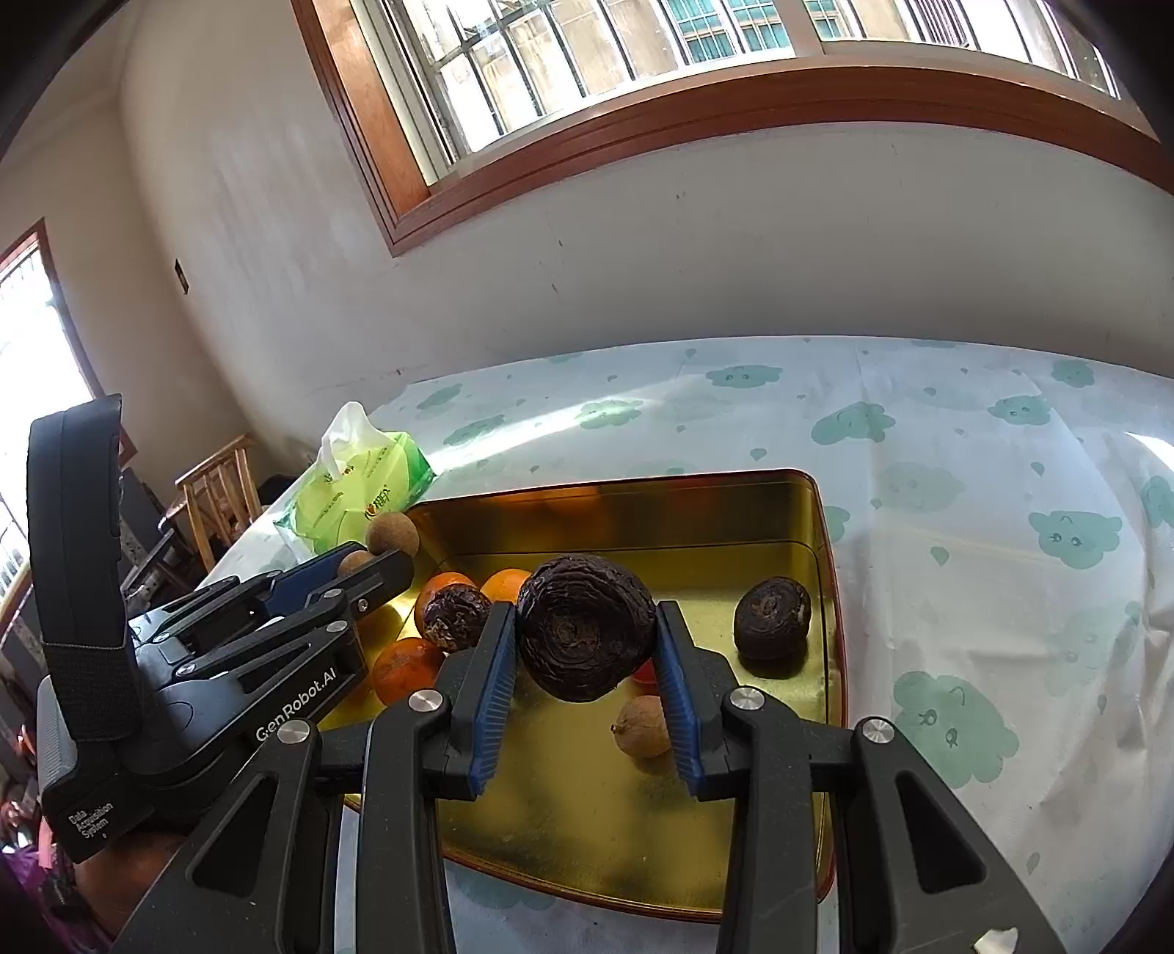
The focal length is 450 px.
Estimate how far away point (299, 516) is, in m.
0.31
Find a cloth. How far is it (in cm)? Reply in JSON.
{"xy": [923, 442], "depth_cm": 23.4}
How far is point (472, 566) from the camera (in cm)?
28.4
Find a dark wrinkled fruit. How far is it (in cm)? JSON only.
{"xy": [585, 610], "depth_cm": 10.9}
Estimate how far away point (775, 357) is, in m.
0.38
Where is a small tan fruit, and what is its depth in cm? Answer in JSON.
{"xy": [642, 733], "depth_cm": 14.9}
